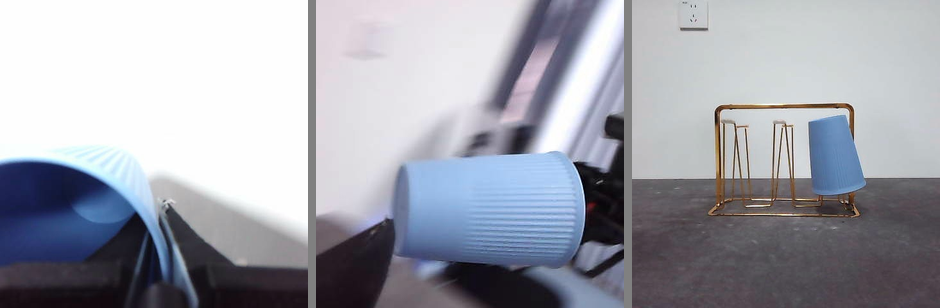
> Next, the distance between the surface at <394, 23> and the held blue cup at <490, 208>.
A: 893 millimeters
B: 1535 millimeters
A
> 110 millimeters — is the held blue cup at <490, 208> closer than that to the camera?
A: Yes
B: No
B
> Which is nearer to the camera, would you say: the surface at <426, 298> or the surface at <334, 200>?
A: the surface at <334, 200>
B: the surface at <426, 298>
B
